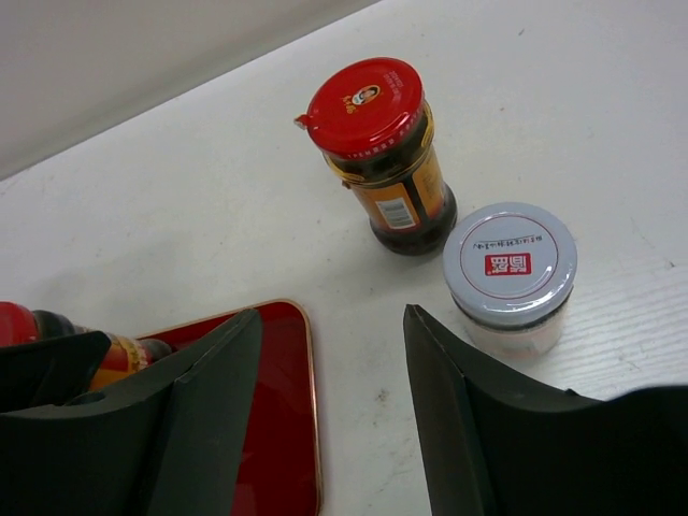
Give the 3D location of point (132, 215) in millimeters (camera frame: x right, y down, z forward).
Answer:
(-242, -52, 477)

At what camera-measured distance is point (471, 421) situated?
2.78 inches

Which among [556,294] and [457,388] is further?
[556,294]

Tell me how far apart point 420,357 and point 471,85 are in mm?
331

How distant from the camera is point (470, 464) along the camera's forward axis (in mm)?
71

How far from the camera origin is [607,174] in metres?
0.298

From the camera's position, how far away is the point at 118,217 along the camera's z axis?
486 millimetres

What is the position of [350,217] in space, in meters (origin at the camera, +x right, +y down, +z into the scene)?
(0.004, -0.038, 0.364)

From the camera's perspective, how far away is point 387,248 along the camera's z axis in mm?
324

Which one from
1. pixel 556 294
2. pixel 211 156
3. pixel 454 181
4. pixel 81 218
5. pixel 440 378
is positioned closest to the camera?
pixel 440 378

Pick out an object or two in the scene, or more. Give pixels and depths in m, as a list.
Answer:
- grey-capped pale jar [511,273]: 0.198 m
- tray [283,429]: 0.303 m

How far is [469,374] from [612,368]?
0.705 ft

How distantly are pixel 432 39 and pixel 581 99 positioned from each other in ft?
0.540

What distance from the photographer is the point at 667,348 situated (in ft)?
0.793

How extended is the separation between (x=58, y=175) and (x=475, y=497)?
0.675 metres

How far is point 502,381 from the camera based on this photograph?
8.0 centimetres

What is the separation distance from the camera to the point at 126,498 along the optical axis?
6.5 cm

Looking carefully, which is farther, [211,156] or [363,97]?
[211,156]
